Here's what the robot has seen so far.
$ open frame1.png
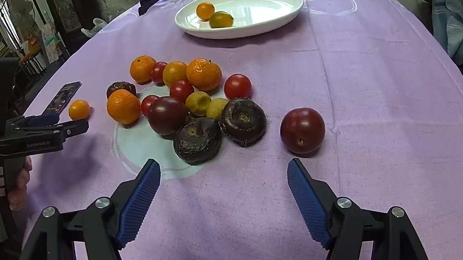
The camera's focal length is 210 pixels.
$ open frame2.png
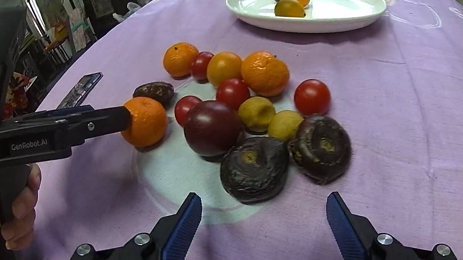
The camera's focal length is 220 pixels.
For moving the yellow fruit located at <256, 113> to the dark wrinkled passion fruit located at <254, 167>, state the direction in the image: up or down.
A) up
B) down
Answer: B) down
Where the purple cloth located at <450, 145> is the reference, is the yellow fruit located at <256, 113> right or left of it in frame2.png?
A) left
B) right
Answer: A) left
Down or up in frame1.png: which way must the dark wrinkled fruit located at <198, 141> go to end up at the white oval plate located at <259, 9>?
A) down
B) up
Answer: B) up
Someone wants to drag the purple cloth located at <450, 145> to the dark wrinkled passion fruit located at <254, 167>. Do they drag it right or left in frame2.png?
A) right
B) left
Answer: B) left
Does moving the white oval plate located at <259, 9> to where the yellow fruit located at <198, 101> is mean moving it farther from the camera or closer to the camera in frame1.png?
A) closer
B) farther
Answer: A) closer
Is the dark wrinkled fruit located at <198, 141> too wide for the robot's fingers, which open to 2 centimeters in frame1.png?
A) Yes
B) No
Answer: A) Yes
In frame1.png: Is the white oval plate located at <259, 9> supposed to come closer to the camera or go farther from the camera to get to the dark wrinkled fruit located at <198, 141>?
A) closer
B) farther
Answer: A) closer
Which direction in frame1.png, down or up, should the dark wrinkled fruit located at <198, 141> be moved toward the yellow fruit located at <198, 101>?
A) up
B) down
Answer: A) up
